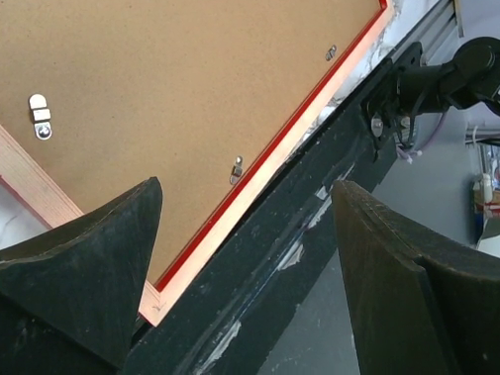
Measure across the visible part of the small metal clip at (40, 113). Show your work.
True size ≈ 2.3 cm
Endpoints: (37, 94), (46, 139)
Size in the image = √((46 - 37)² + (139 - 94)²) = 46 px
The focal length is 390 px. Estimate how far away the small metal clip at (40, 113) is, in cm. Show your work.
Depth = focal length · true size / size in the image = 390 · 2.3 / 46 = 19.5 cm
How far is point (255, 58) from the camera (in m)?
0.31
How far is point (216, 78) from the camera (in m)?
0.28
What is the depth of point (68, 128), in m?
0.21
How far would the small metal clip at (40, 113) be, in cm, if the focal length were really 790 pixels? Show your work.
Depth = focal length · true size / size in the image = 790 · 2.3 / 46 = 39.5 cm
